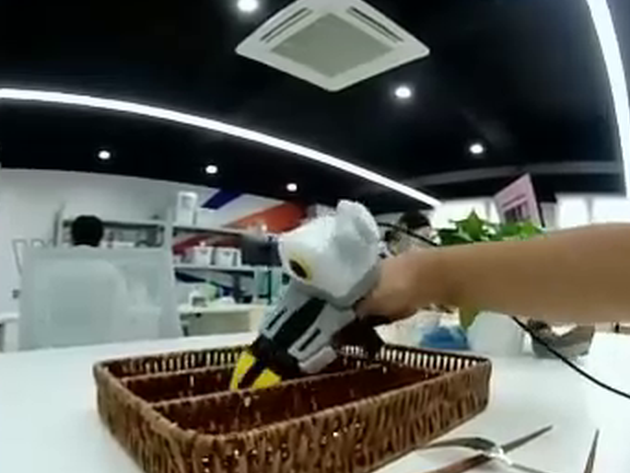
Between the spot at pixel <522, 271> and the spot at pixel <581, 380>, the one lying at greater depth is the spot at pixel <581, 380>.
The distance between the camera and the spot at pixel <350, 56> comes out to 2.38 metres.
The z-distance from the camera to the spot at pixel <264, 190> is 5.55 metres.
